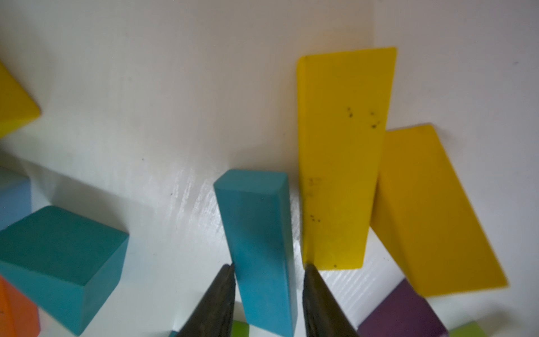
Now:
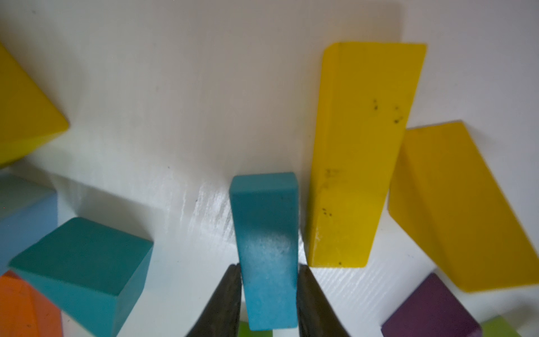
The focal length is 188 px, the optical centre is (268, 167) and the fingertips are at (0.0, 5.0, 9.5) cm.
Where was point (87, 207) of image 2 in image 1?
[61, 196]
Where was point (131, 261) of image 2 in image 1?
[103, 252]
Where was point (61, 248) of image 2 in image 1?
[30, 236]
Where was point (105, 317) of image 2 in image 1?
[72, 307]
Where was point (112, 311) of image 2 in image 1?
[79, 301]
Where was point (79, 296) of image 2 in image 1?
[45, 285]
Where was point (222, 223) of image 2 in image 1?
[197, 217]
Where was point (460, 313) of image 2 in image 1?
[429, 317]
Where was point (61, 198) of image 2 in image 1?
[35, 185]
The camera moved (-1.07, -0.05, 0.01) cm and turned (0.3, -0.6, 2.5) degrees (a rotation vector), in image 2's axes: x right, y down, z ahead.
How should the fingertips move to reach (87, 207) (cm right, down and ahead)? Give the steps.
Match in image 1: (61, 196)
Lens distortion: small
Corrected for the turn = (61, 196) rotated by (-0.3, 0.6, -2.5) degrees = (67, 206)
Disparity in x = 67 - 87 = -20 px
Pixels from centre = 67 - 268 = -201 px
Depth = (focal length * move right - pixels from centre * move ahead) / disparity = (188 * (-1.07) - (-201) * 0.01) / (-20) = (-201.16 - (-2.01)) / (-20) = -199.15 / (-20) = 10.0 cm
Right of the camera = (x - centre x) * depth / focal length = (87 - 268) * 10.0 / 188 = -9.6 cm
Down from the camera = (y - centre y) * depth / focal length = (207 - 167) * 10.0 / 188 = 2.1 cm
From the fingertips = (right, down, depth) - fingertips = (-9.6, 2.1, 10.0) - (0.0, 5.0, 9.5) = (-9.6, -2.9, 0.5) cm
If I closed now, would that point be between the fingertips? no
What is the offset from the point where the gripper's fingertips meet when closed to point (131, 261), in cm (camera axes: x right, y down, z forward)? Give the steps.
Match in image 1: (103, 252)
Lens distortion: small
Corrected for the turn = (103, 252) rotated by (-0.3, 0.6, -2.5) degrees = (110, 259)
Disparity in x = 110 - 131 = -21 px
Pixels from centre = 110 - 268 = -158 px
Depth = (focal length * move right - pixels from centre * move ahead) / disparity = (188 * (-1.07) - (-158) * 0.01) / (-21) = (-201.16 - (-1.58)) / (-21) = -199.58 / (-21) = 9.5 cm
Right of the camera ≈ -6.9 cm
Down from the camera ≈ 4.5 cm
From the fingertips = (right, down, depth) - fingertips = (-6.9, 4.5, 9.5) - (0.0, 5.0, 9.5) = (-6.9, -0.5, 0.0) cm
If I closed now, would that point be between the fingertips? no
